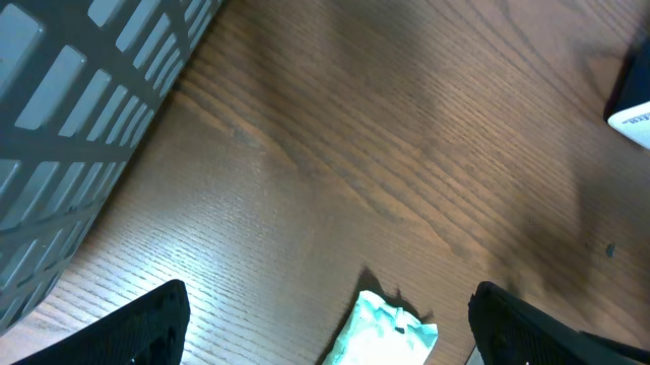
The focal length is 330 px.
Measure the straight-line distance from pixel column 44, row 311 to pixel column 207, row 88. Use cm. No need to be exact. 20 centimeters
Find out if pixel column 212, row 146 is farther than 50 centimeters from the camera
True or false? false
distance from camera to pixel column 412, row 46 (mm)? 300 millimeters
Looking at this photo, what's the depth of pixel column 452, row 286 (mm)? 309 millimeters
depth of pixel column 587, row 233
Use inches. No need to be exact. 14 inches
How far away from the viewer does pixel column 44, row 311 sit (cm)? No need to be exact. 24 centimeters
